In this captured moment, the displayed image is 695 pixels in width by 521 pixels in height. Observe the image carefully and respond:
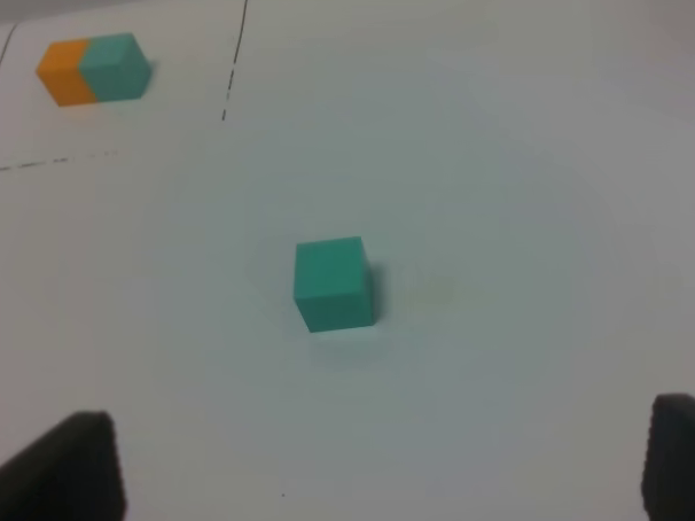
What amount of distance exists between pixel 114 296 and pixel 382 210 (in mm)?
199

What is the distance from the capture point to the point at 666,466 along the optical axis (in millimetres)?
112

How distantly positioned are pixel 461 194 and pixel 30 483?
16.82 inches

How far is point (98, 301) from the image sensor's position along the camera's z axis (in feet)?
1.60

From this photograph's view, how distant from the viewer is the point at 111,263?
0.51 metres

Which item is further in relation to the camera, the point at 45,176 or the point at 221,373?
the point at 45,176

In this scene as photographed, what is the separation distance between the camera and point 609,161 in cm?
49.0

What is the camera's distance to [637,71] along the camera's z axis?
54.3 cm

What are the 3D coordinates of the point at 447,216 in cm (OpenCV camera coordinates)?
(7.0, -3.1, 48.3)

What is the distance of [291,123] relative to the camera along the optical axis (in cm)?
57.5

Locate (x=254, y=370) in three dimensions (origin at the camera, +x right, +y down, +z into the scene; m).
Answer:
(-0.058, 0.068, 0.431)

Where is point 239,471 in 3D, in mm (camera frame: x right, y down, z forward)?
(-61, 119, 391)

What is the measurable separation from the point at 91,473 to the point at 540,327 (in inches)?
13.58

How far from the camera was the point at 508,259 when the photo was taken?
451 mm

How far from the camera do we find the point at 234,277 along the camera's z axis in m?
0.48

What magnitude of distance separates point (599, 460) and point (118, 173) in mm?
419

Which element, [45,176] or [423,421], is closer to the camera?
[423,421]

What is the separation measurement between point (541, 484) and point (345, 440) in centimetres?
10.7

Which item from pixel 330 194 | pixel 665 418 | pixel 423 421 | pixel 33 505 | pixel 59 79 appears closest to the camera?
pixel 33 505

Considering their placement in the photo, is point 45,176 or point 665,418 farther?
point 45,176

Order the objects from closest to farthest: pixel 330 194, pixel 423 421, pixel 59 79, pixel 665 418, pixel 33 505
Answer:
pixel 33 505 < pixel 665 418 < pixel 423 421 < pixel 330 194 < pixel 59 79

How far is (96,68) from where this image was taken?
1.986ft

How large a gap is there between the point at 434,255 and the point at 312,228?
0.09 m
